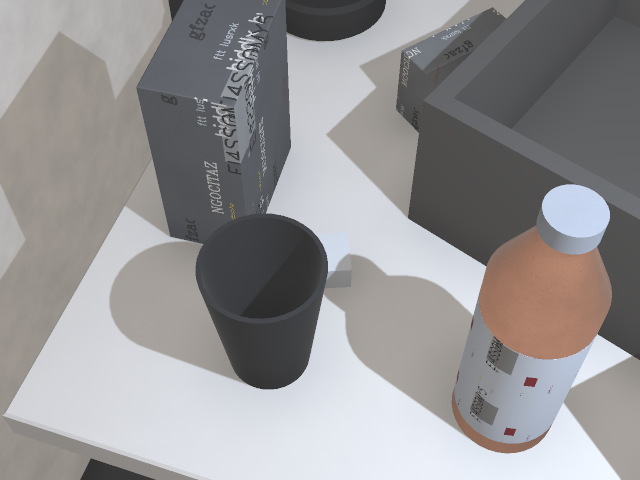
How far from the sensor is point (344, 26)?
74.5 cm

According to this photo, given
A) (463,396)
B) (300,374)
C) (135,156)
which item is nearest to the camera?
(463,396)

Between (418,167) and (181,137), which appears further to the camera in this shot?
(418,167)

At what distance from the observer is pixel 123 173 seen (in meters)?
1.080

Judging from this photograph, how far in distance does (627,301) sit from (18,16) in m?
0.556

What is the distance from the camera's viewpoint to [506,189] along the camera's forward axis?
55.8cm

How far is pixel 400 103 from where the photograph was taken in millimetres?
702

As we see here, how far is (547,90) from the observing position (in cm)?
72.2

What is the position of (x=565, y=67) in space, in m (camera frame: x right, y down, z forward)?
(0.199, -0.140, 0.732)

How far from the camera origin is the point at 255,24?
552 millimetres

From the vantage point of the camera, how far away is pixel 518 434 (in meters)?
0.524

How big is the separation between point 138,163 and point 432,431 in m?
0.667

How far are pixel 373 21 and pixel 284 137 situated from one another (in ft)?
0.546

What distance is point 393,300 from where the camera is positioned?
0.611 m

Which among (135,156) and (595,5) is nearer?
(595,5)

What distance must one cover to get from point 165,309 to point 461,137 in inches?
8.91

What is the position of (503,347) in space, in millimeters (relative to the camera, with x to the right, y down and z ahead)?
(93, 54, 457)
